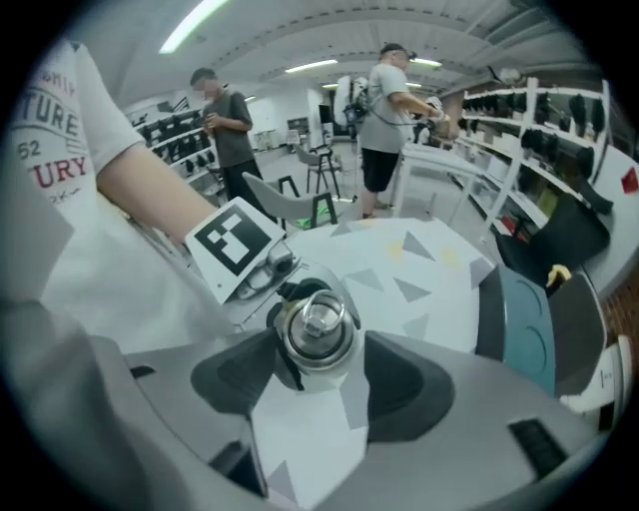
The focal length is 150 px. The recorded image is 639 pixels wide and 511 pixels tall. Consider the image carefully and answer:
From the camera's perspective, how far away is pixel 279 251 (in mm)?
128

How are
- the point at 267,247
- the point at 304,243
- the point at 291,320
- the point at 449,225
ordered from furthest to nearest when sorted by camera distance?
the point at 449,225 > the point at 304,243 > the point at 267,247 > the point at 291,320

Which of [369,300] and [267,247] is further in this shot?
[369,300]

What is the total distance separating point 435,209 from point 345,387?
7.363 ft

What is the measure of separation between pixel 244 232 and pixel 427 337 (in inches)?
11.30

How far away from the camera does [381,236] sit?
353 millimetres

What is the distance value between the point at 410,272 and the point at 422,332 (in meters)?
0.119

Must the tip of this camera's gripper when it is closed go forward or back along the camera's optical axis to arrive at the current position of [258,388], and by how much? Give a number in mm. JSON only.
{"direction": "back", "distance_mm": 47}

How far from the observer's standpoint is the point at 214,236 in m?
0.102

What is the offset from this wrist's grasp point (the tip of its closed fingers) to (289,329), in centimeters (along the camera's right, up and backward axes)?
(-1.7, 0.0, 0.7)

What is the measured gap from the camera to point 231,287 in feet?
0.332

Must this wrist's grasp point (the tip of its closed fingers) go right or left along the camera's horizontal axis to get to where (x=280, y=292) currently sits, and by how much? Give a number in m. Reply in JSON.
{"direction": "left", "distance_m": 0.037}

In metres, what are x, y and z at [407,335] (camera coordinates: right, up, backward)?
(0.132, -0.124, -0.198)

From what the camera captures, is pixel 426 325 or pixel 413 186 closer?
pixel 426 325

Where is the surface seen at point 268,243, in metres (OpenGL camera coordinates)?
(-0.048, 0.012, -0.125)

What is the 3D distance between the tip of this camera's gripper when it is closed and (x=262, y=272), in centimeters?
6.4

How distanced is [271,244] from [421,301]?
0.861 feet

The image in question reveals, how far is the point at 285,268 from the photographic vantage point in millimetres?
141

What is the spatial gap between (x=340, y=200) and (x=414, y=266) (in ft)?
6.024

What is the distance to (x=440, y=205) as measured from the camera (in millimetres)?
1722

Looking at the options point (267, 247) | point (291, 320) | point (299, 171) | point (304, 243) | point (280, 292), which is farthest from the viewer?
point (299, 171)

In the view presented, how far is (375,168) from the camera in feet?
3.627

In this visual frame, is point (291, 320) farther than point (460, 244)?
No

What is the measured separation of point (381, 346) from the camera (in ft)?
0.224

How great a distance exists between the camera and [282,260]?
0.129 metres

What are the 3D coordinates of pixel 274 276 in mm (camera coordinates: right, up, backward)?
(-46, -19, -135)

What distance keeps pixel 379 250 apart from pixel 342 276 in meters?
0.111
